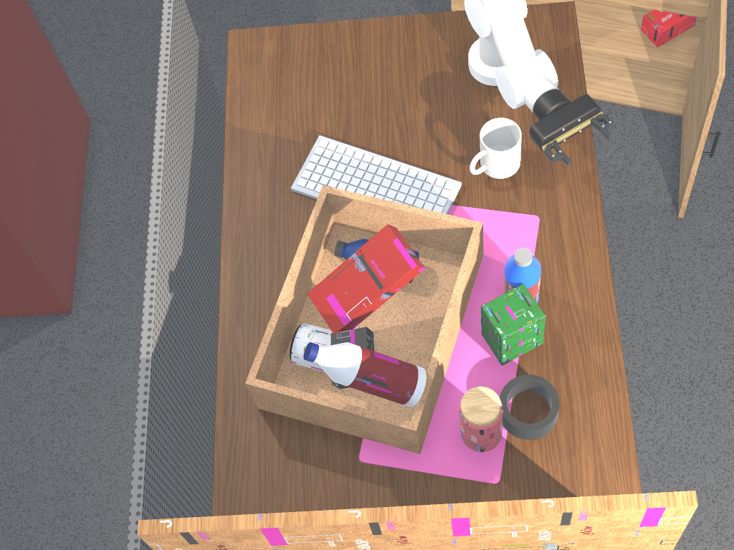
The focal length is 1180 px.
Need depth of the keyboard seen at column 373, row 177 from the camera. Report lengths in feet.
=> It's roughly 7.4 ft from the lens.
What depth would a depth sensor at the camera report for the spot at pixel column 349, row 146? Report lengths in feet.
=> Around 7.5 ft.
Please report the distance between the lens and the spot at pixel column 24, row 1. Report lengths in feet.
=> 10.0 ft from the camera.
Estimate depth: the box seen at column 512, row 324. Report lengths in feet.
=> Looks like 6.5 ft.
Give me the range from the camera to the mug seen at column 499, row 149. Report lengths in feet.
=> About 7.4 ft.
